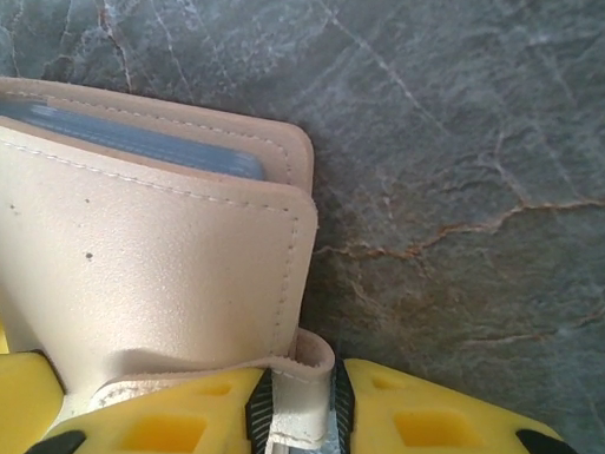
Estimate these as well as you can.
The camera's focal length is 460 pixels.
- Camera-to-spot at column 407, row 183 range?
- 0.072 m
- What depth does the camera see the spot at column 181, row 330 at?
- 0.084 m
- Work out which of the spot at column 565, row 244 and the spot at column 114, row 74 is closer to the camera.
- The spot at column 565, row 244
- Can you measure the spot at column 228, row 181 to the spot at column 514, row 105?
- 0.042 m
- How far apart, point to point, are the spot at column 444, row 407 and the spot at column 407, row 183?
- 0.034 m
- Quick sanity check: the spot at column 444, row 407 more than 0.1 m out from the camera? Answer yes or no.
- No
- Find out if the spot at column 514, row 105 is farther than 0.1 m from the camera
Answer yes or no.
- No
